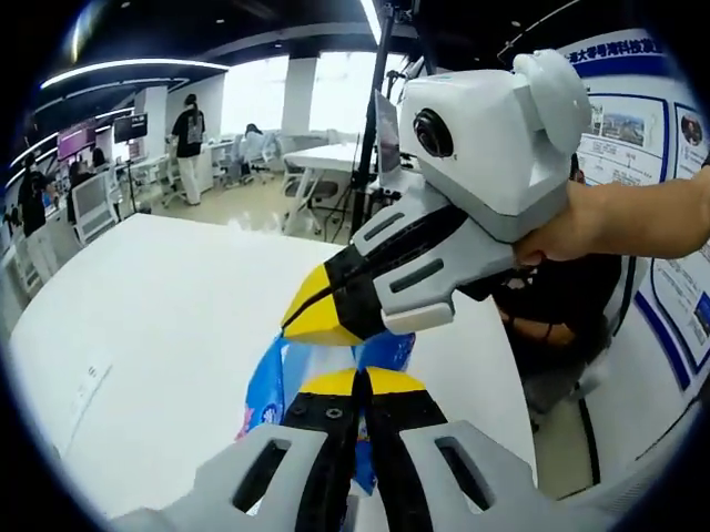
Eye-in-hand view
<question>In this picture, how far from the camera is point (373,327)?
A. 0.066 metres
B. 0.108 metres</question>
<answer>B</answer>
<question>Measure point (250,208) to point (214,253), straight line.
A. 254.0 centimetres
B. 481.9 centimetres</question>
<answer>A</answer>
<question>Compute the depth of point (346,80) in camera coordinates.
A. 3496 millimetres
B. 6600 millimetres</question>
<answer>A</answer>
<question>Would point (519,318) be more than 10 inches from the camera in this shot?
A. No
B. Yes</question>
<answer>B</answer>
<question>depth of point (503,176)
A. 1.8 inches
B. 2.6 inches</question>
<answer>B</answer>
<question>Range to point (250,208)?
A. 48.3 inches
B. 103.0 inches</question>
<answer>B</answer>
